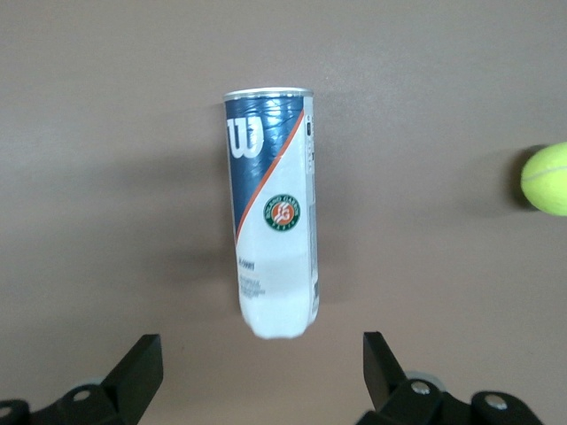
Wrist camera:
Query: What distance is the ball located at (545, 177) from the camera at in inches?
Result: About 11.7 in.
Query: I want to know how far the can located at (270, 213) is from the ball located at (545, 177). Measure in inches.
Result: About 9.5 in.
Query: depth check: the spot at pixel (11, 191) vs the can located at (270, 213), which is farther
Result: The spot at pixel (11, 191).
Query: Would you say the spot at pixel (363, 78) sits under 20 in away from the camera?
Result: Yes.
